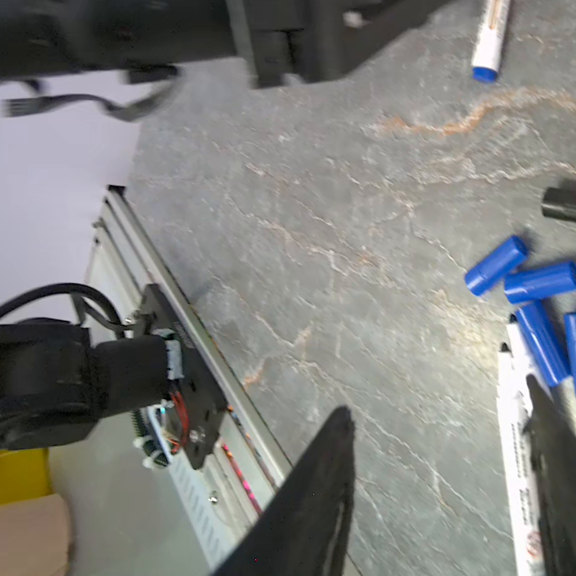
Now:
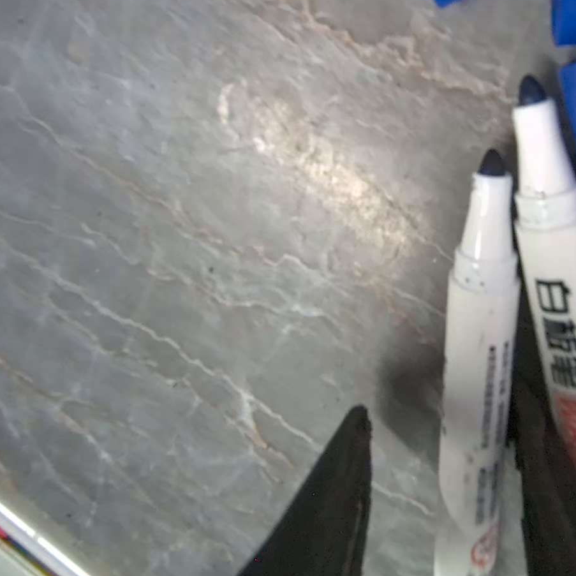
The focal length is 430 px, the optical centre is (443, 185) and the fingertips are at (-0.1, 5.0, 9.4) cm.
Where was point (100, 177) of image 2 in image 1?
[384, 368]
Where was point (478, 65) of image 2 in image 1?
[499, 311]
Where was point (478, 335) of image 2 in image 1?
[508, 420]
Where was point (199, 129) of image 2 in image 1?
[415, 345]
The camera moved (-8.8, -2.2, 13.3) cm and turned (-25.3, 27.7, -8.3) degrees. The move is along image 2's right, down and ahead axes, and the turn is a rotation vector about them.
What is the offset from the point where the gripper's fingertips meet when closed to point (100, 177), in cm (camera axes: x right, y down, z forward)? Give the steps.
In image 1: (384, 368)
Lens distortion: small
Corrected for the turn = (384, 368) rotated by (25.3, -27.7, 8.3) degrees = (134, 153)
Shift in x = 134 − 100 = 34 px
Pixels from centre = 134 − 443 = -309 px
Depth = (focal length × move right − pixels from centre × move ahead) / shift = (430 × (-8.8) − (-309) × 13.3) / 34 = (-3784 − (-4109.7)) / 34 = 325.7 / 34 = 9.6 cm
Right of the camera = (x − centre x) × depth / focal length = (100 − 443) × 9.6 / 430 = -7.7 cm
Down from the camera = (y − centre y) × depth / focal length = (177 − 185) × 9.6 / 430 = -0.2 cm
From the fingertips = (right, down, depth) − fingertips = (-7.7, -0.2, 9.6) − (-0.1, 5.0, 9.4) = (-7.6, -5.2, 0.2) cm
Is that point where the fingertips would close? no
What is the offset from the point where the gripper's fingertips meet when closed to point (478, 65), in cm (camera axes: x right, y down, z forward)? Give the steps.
In image 1: (499, 311)
Lens distortion: small
Corrected for the turn = (499, 311) rotated by (25.3, -27.7, 8.3) degrees = (277, 107)
Shift in x = 277 − 478 = -201 px
Pixels from centre = 277 − 443 = -166 px
Depth = (focal length × move right − pixels from centre × move ahead) / shift = (430 × (-8.8) − (-166) × 13.3) / (-201) = (-3784 − (-2207.8)) / (-201) = -1576.2 / (-201) = 7.8 cm
Right of the camera ≈ 0.6 cm
Down from the camera ≈ -2.0 cm
From the fingertips = (right, down, depth) − fingertips = (0.6, -2.0, 7.8) − (-0.1, 5.0, 9.4) = (0.7, -7.0, -1.6) cm
Is that point where the fingertips would close? no
